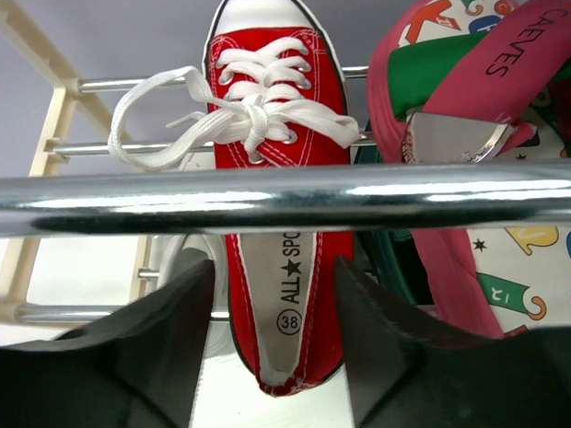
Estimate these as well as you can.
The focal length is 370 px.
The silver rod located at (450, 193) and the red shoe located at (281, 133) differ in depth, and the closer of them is the silver rod.
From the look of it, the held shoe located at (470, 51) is 176 mm from the camera.
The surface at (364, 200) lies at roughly 75 mm from the camera.
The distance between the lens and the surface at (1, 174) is 401 mm.
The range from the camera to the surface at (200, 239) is 310 mm.
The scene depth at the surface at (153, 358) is 81 mm.
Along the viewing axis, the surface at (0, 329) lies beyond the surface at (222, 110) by 253 mm.
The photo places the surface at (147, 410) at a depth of 77 mm.
